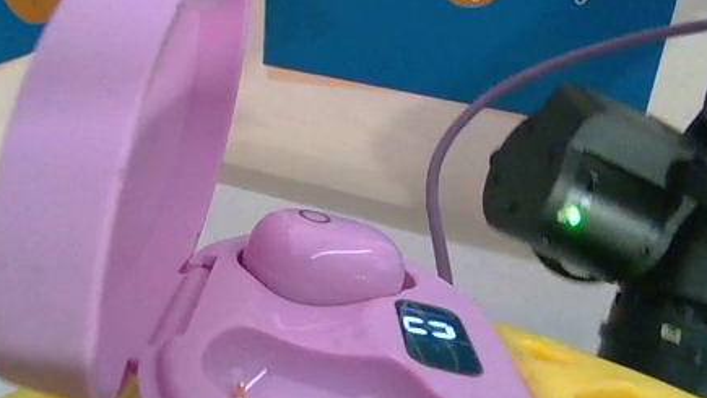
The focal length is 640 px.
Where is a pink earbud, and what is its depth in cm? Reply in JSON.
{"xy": [317, 257], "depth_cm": 7.7}
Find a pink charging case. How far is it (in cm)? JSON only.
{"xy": [317, 377], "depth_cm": 6.3}
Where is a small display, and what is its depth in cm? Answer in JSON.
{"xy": [436, 338], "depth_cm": 7.0}
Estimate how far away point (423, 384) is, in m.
0.061
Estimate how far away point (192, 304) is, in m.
0.072
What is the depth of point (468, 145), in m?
0.707
